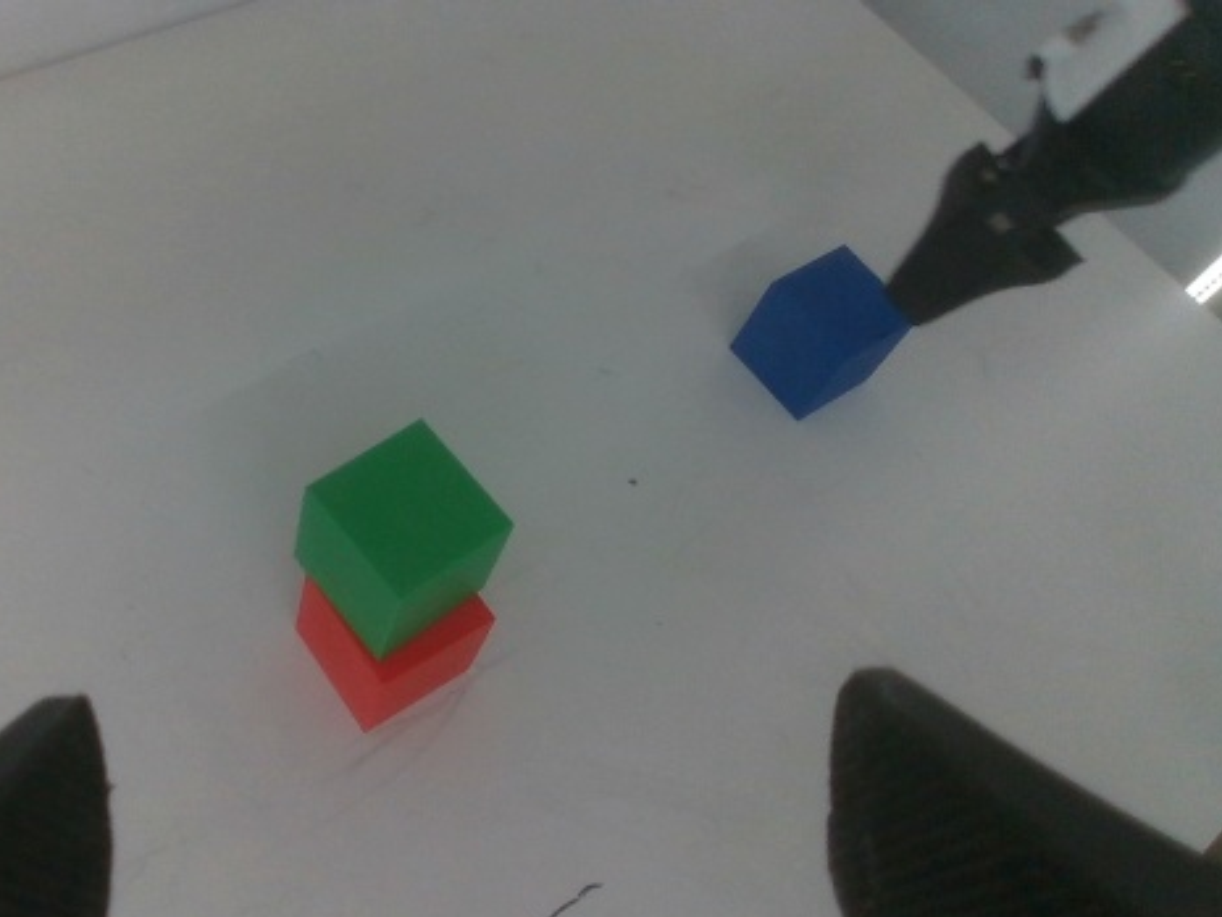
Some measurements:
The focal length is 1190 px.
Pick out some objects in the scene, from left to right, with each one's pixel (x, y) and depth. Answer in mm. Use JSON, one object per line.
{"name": "red cube", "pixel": [374, 692], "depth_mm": 427}
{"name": "green cube", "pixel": [400, 534], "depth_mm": 379}
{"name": "blue cube", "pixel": [821, 329], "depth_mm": 536}

